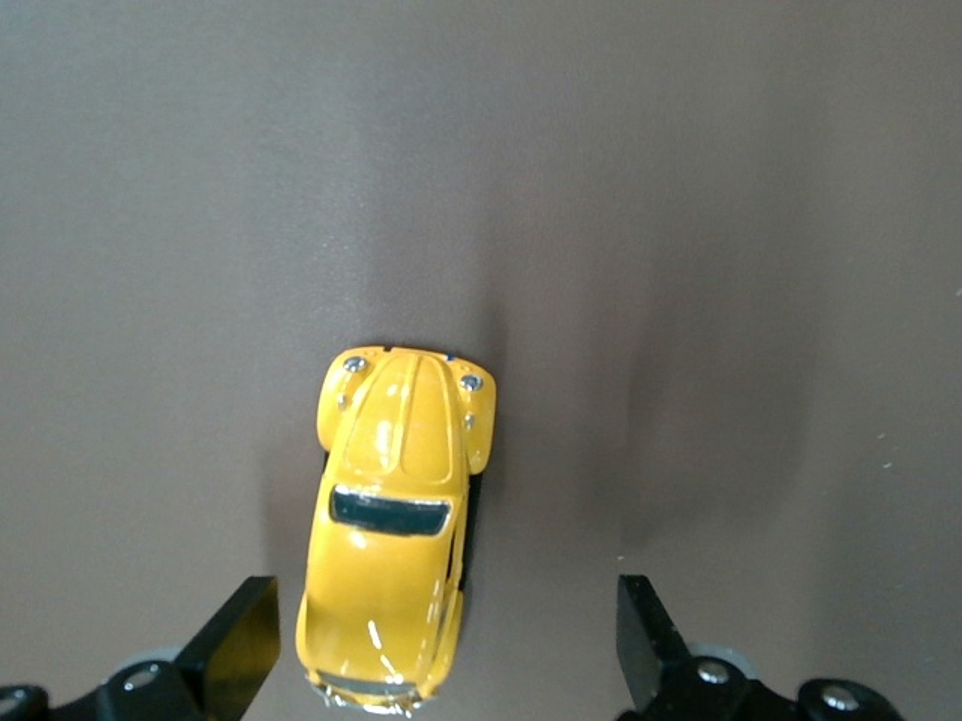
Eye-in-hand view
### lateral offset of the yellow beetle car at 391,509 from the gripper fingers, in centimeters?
1.3 cm left

